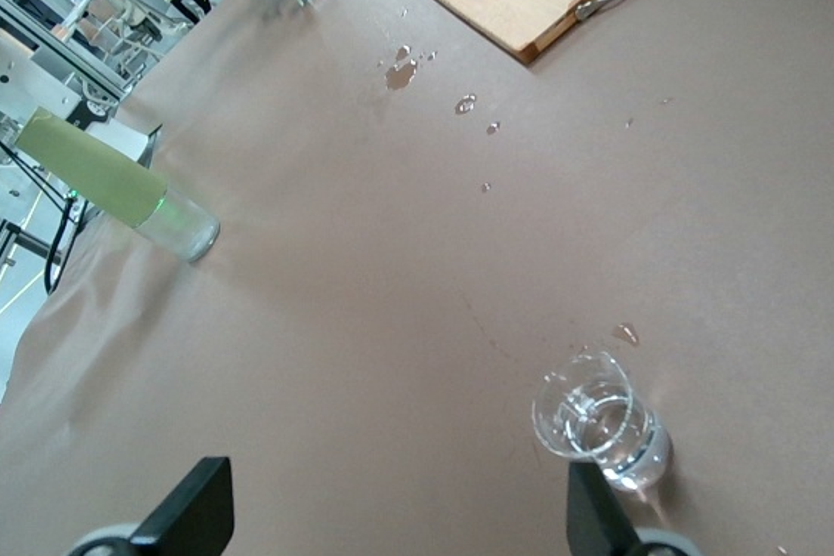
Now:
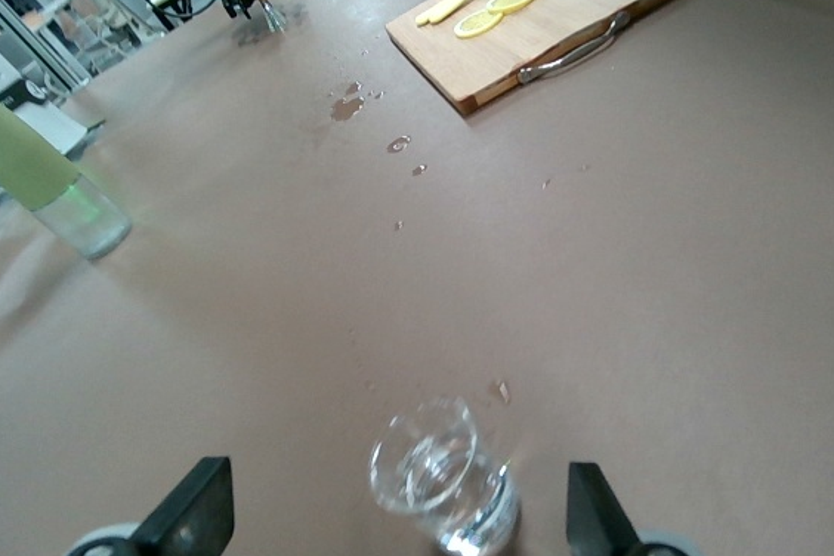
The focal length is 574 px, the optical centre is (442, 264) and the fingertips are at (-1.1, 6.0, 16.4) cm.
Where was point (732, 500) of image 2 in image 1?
out of view
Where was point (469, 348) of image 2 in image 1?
[587, 297]
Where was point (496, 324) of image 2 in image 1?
[608, 271]
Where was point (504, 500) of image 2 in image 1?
[656, 435]
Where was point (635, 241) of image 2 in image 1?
[735, 169]
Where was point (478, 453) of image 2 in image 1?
[633, 399]
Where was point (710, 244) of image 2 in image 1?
[818, 161]
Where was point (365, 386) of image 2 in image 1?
[492, 346]
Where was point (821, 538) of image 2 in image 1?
out of view
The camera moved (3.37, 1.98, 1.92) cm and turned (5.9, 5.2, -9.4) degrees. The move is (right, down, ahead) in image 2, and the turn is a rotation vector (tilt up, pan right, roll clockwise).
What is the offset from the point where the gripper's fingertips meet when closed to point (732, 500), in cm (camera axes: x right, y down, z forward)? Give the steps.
Same point in image 1: out of view, so can't triangulate
Depth ≈ 22.5 cm
Right of the camera ≈ 11.5 cm
Down from the camera ≈ 9.4 cm
Offset = (right, down, depth) - fingertips = (11.5, 9.4, 22.5) - (-1.1, 6.0, 16.4) = (12.6, 3.4, 6.1) cm
Between the fingers? no
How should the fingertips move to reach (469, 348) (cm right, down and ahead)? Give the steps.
Same point in image 1: (587, 297)
Lens distortion: small
With the camera's turn undone = (587, 297) rotated by (-5.9, -5.2, 9.4) degrees = (522, 375)
Parallax in x = 522 - 469 = 53 px
Pixels from centre = 522 - 442 = 80 px
Depth = (focal length × move right - pixels from centre × move ahead) / parallax = (574 × 3.37 - 80 × 1.92) / 53 = (1934.38 - 153.6) / 53 = 1780.78 / 53 = 33.6 cm
Right of the camera = (x - centre x) × depth / focal length = (469 - 442) × 33.6 / 574 = 1.6 cm
Down from the camera = (y - centre y) × depth / focal length = (348 - 264) × 33.6 / 574 = 4.9 cm
Offset = (right, down, depth) - fingertips = (1.6, 4.9, 33.6) - (-1.1, 6.0, 16.4) = (2.7, -1.1, 17.2) cm
Between the fingers? no
